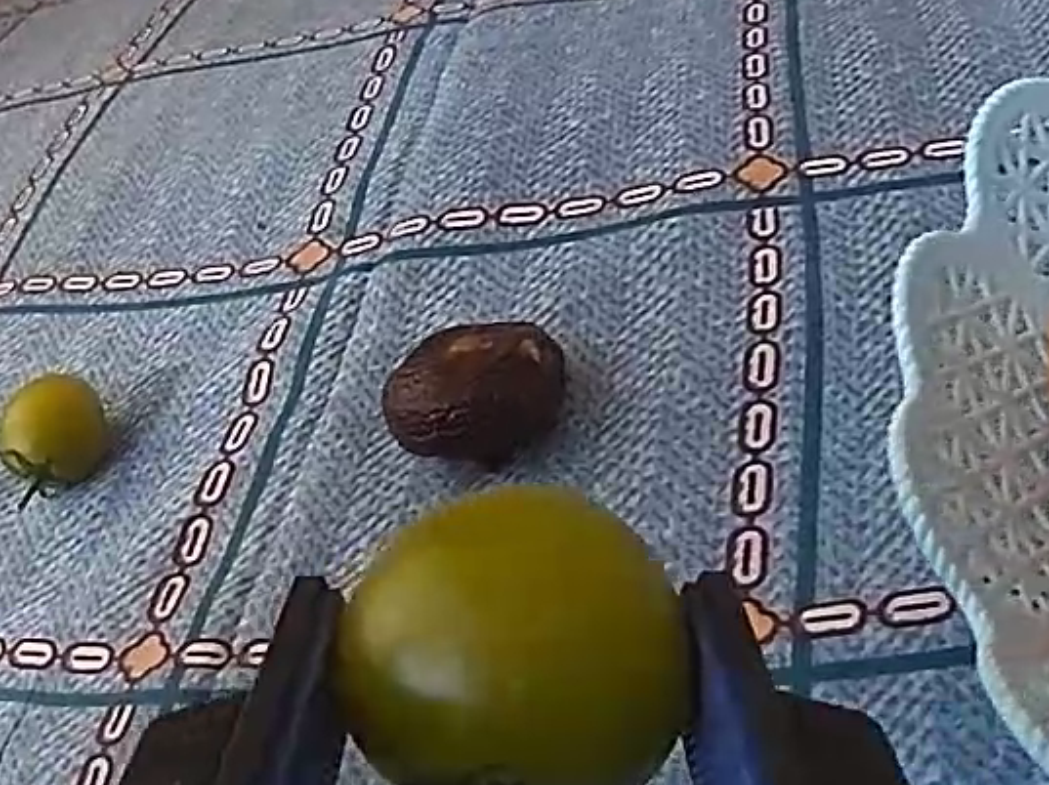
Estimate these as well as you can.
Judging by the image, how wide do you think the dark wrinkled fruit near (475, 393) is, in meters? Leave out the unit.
0.037
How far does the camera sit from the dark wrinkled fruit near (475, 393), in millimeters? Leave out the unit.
242
